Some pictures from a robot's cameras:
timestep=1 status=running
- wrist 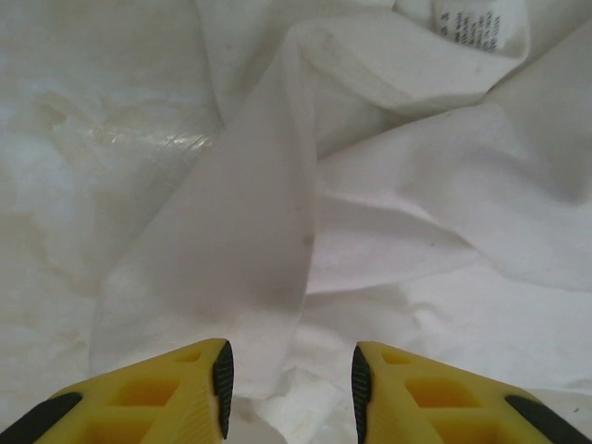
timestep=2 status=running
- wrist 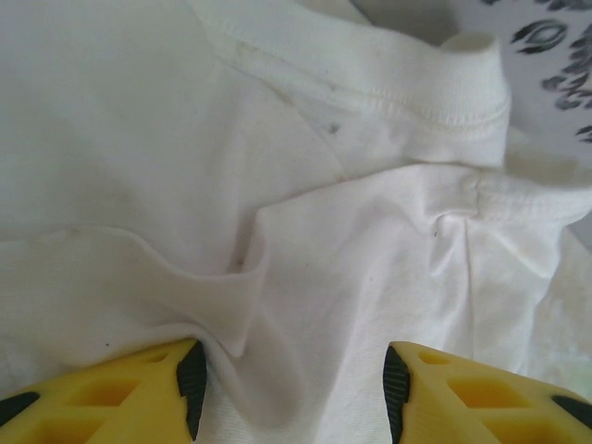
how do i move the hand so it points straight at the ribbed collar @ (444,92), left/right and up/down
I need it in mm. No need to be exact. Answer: Shift 48 mm right and 59 mm up.
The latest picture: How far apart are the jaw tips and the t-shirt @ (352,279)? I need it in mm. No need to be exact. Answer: It measures 39 mm.
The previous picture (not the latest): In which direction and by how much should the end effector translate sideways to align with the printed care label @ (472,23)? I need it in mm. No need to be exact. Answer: 73 mm right to line up with the printed care label @ (472,23).
